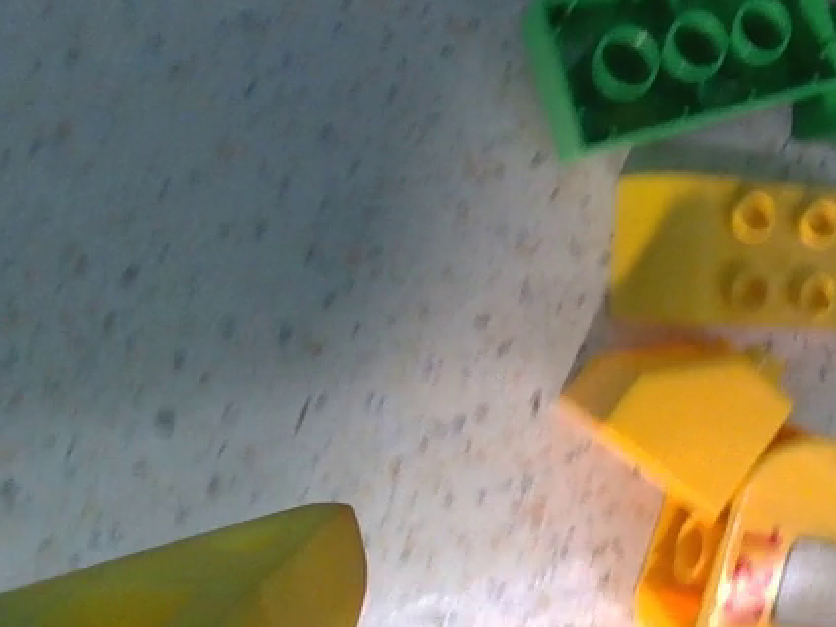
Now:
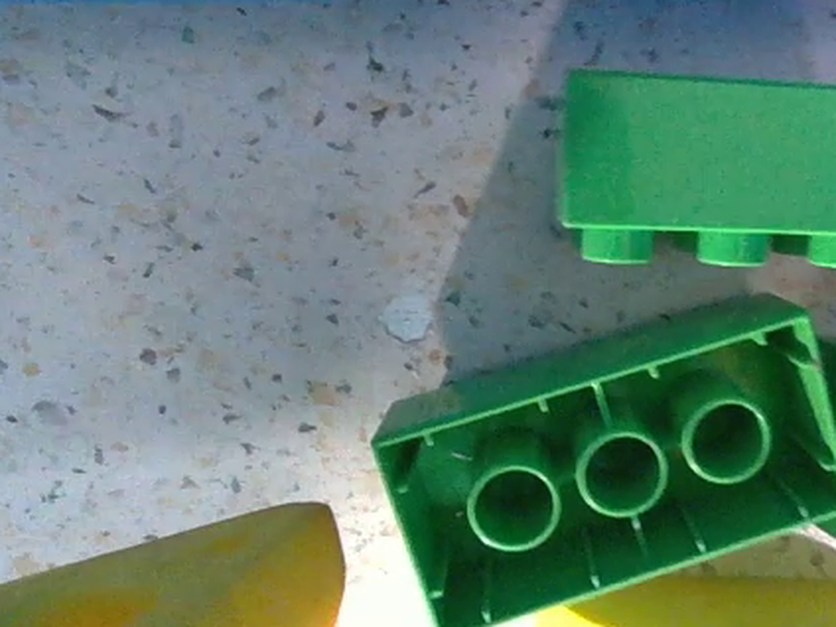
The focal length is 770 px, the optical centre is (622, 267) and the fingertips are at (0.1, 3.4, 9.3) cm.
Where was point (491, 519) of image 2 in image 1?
[609, 72]
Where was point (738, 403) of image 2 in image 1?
[765, 7]
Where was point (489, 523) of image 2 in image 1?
[609, 72]
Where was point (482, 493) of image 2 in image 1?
[605, 49]
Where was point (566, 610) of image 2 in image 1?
[650, 171]
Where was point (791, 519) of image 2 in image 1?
[807, 83]
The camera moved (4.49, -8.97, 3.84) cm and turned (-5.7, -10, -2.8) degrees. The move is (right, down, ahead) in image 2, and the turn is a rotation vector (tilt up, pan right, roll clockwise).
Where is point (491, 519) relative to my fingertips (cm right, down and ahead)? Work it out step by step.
Same point in image 1: (609, 72)
Lens distortion: small
Corrected for the turn = (609, 72) rotated by (5.7, 10, 2.8) degrees = (758, -12)
Parallax in y = -12 - 519 = -531 px
Pixels from centre = -12 - 267 = -279 px
Depth = (focal length · move down - pixels from centre · move ahead) / parallax = (770 · (-8.97) - (-279) · 3.84) / (-531) = (-6906.9 - (-1071.36)) / (-531) = -5835.54 / (-531) = 11.0 cm
Right of the camera = (x - centre x) · depth / focal length = (491 - 622) · 11.0 / 770 = -1.9 cm
Down from the camera = (y - centre y) · depth / focal length = (519 - 267) · 11.0 / 770 = 3.6 cm
Offset = (right, down, depth) - fingertips = (-1.9, 3.6, 11.0) - (0.1, 3.4, 9.3) = (-2.0, 0.2, 1.7) cm
Between the fingers? maybe
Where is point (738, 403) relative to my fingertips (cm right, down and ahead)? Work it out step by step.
Same point in image 1: (765, 7)
Lens distortion: small
Corrected for the turn = (765, 7) rotated by (5.7, 10, 2.8) degrees = (935, -87)
Parallax in y = -87 - 403 = -490 px
Pixels from centre = -87 - 267 = -354 px
Depth = (focal length · move down - pixels from centre · move ahead) / parallax = (770 · (-8.97) - (-354) · 3.84) / (-490) = (-6906.9 - (-1359.36)) / (-490) = -5547.54 / (-490) = 11.3 cm
Right of the camera = (x - centre x) · depth / focal length = (738 - 622) · 11.3 / 770 = 1.7 cm
Down from the camera = (y - centre y) · depth / focal length = (403 - 267) · 11.3 / 770 = 2.0 cm
Offset = (right, down, depth) - fingertips = (1.7, 2.0, 11.3) - (0.1, 3.4, 9.3) = (1.6, -1.4, 2.0) cm
Between the fingers? no
